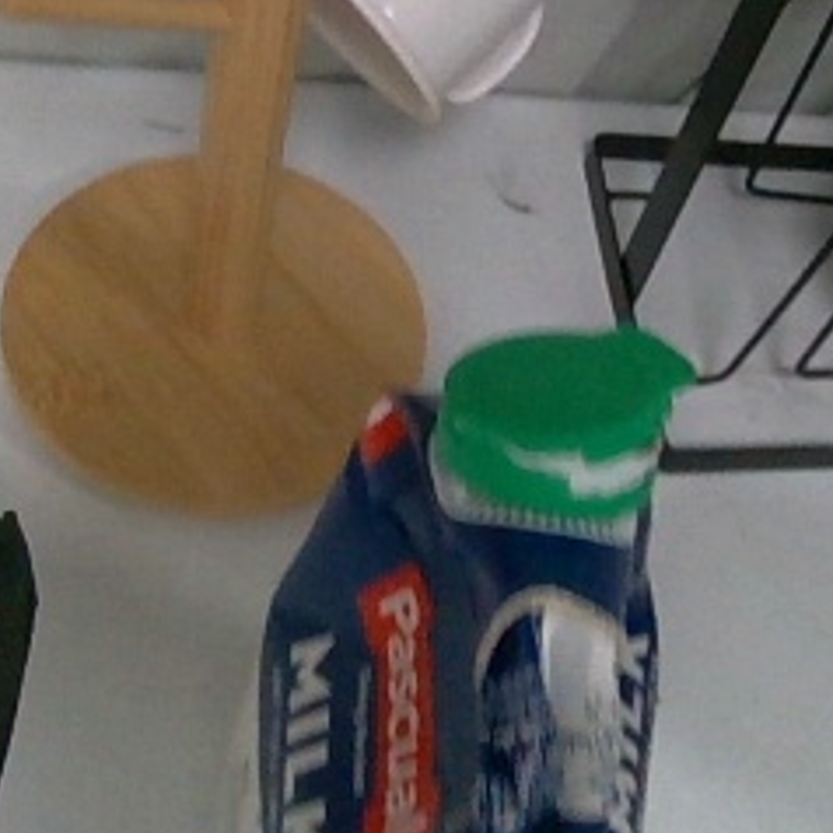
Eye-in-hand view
width of the green cap in scene: 1.2 in
